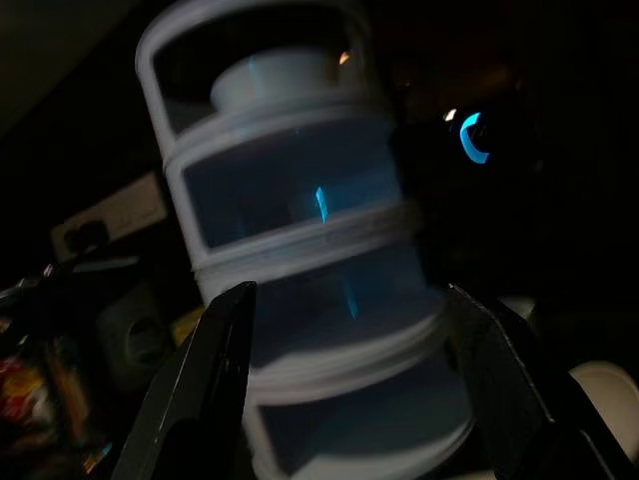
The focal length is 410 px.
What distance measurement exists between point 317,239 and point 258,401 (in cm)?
16.3

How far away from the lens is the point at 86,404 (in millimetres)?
524

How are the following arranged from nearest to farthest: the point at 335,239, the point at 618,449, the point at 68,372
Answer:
the point at 618,449
the point at 335,239
the point at 68,372

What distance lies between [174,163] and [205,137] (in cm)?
4.3

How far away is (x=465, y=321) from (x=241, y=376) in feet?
0.17

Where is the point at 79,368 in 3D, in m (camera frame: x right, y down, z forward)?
(-0.308, 0.173, 0.521)

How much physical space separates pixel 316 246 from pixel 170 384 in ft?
0.90

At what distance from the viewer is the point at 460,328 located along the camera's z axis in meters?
0.10

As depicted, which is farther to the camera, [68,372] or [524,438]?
[68,372]

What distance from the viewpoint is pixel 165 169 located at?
384mm

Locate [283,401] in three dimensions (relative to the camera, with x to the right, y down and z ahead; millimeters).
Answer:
(-32, 150, 364)

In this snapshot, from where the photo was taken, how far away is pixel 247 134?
1.129 feet

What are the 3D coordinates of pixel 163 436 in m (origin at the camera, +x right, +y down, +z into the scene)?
(-0.024, 0.031, 0.063)

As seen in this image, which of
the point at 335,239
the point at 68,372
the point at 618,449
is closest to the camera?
the point at 618,449

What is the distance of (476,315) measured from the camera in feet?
0.30

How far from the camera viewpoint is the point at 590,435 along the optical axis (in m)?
0.06

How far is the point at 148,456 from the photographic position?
0.199 feet

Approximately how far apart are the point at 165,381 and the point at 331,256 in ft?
0.90

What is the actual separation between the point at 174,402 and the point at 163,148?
35.6cm

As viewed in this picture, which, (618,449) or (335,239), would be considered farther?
(335,239)

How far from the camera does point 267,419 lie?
1.246 feet

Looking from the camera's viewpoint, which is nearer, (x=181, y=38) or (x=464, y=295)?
(x=464, y=295)

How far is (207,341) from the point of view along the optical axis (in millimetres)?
79
